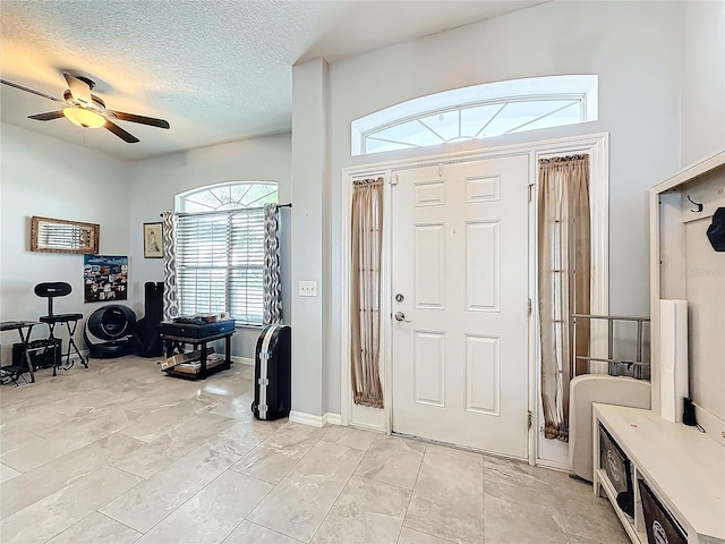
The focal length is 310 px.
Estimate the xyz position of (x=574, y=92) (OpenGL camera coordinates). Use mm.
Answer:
(1475, 1247, -2146)

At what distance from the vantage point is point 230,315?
4539mm

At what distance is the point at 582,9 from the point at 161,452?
416 cm

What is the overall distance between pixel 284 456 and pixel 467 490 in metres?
1.22

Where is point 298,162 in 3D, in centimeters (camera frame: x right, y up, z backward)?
(-56, 96, -271)

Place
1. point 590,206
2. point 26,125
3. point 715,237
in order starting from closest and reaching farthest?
point 715,237 < point 590,206 < point 26,125

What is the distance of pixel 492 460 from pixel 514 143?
2207 mm

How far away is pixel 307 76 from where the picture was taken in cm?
269

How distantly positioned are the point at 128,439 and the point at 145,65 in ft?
10.4

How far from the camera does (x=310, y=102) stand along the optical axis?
2668 mm

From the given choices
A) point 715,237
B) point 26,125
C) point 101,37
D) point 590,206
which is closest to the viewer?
point 715,237

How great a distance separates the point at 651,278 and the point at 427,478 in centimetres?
174

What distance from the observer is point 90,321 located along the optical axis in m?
4.48

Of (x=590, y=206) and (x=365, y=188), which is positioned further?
(x=365, y=188)

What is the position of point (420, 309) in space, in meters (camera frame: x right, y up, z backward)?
(0.46, -0.30, -2.42)

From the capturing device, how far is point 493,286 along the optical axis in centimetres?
222

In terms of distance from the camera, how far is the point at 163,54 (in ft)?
8.55

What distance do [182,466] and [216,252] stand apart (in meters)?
3.22

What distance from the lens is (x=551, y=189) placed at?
2051mm

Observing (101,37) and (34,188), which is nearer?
(101,37)

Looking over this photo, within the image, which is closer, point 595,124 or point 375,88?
point 595,124

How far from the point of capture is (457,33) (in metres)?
2.32

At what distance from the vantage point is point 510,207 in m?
2.17
